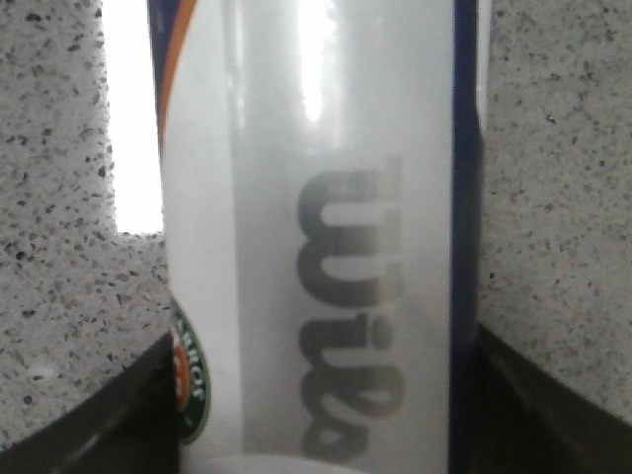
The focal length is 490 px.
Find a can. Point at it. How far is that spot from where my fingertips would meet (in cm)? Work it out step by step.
Where the fingertips would meet: pixel (325, 359), depth ≈ 11.7 cm
Can: pixel (319, 118), depth ≈ 8.2 cm
Ahead = object depth − fingertip depth = 8.2 − 11.7 = -3.5 cm
Right of the fingertips ≈ -0.2 cm
Down from the fingertips ≈ -5.0 cm
Total distance = √(ahead² + right² + down²) = √((-3.5)² + (-0.2)² + (-5.0)²) = 6.1 cm
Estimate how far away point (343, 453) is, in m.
0.09
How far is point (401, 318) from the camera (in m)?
0.09
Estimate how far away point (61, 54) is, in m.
0.14
